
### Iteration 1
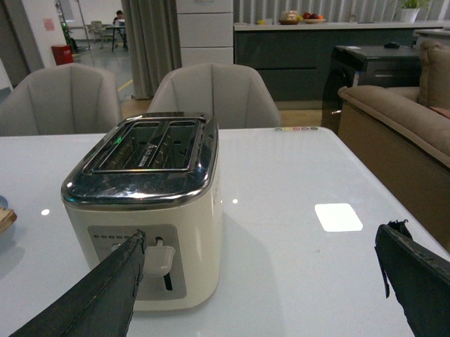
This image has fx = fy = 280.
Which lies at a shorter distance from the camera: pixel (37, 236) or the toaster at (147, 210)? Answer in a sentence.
The toaster at (147, 210) is closest.
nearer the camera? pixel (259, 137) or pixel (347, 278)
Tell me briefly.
Pixel (347, 278), by the look of it.
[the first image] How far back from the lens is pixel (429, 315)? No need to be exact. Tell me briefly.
Around 77 millimeters.
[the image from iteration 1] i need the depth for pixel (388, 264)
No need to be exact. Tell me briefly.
Roughly 93 millimeters from the viewpoint.

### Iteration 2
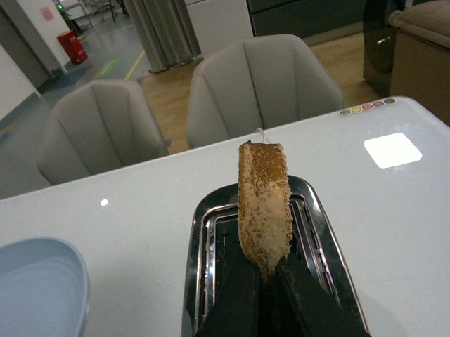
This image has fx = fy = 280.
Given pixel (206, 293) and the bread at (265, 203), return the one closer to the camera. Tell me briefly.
The bread at (265, 203), it seems.
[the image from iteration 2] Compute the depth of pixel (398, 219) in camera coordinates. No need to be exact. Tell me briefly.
Around 471 millimeters.
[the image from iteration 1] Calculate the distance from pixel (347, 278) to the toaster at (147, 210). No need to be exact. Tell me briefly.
Somewhere around 309 millimeters.
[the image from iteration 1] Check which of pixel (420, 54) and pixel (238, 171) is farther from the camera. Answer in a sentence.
The more distant is pixel (420, 54).
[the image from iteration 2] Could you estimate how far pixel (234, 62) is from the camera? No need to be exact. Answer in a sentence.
It's about 868 millimeters away.
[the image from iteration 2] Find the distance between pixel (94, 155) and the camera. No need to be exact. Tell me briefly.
Somewhere near 1015 millimeters.
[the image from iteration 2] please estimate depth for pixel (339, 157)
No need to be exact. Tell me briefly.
610 millimeters or so.
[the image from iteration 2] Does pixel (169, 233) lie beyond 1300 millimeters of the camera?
no
